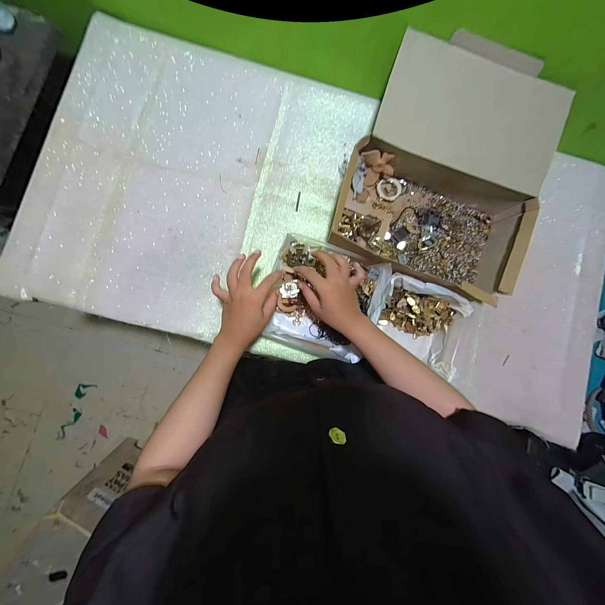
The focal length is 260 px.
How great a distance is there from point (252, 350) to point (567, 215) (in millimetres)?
726

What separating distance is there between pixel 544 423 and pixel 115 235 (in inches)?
36.99

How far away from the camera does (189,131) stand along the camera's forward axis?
1.747ft

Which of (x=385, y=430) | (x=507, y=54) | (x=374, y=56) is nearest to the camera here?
(x=385, y=430)

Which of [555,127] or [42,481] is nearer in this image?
[555,127]

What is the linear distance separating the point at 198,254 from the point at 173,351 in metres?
0.851

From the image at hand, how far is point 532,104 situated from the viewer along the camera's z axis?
426 millimetres

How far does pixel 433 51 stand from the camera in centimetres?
40.3

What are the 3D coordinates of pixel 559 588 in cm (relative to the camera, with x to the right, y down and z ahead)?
(14.5, 16.1, 14.5)

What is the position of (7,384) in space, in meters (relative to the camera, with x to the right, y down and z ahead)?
(-1.310, 0.365, 1.141)

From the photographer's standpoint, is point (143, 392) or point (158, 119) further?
point (143, 392)

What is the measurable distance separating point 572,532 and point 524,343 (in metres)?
0.488

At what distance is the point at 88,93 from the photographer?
1.671 ft

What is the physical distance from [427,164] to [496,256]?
22.1 centimetres

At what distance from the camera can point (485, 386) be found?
21.10 inches

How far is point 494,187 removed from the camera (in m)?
0.463

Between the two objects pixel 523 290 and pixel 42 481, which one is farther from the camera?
pixel 42 481

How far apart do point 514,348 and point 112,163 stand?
0.908 meters

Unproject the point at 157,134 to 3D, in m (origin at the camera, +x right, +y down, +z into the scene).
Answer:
(-0.298, -0.345, 0.527)

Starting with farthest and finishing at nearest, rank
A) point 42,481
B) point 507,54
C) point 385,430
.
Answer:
point 42,481, point 507,54, point 385,430

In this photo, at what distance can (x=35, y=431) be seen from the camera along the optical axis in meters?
1.125

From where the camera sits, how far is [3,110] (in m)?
0.509

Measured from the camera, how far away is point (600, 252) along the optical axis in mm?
537
